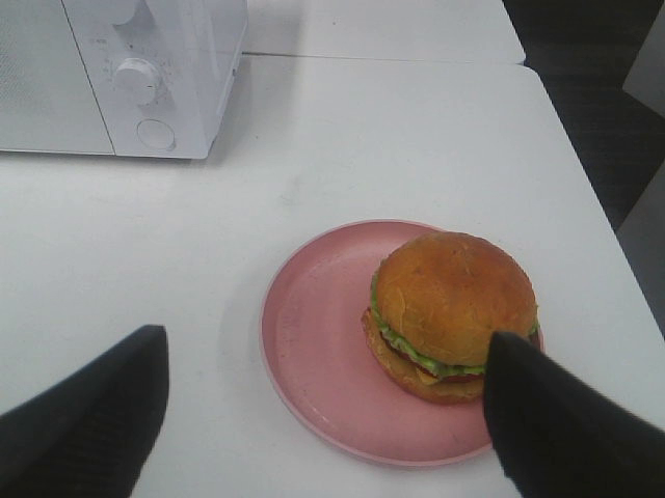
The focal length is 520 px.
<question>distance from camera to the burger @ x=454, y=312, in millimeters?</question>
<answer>It's roughly 309 millimeters from the lens.</answer>
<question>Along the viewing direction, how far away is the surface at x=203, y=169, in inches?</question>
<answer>Approximately 21 inches.</answer>
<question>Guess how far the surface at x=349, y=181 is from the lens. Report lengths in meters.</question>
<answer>I'd say 0.53 meters.</answer>
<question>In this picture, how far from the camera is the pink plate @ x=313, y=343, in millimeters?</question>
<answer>Estimated at 392 millimeters.</answer>
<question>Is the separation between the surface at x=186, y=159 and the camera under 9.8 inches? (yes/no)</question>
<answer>No</answer>
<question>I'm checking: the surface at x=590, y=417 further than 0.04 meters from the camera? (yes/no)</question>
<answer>Yes</answer>
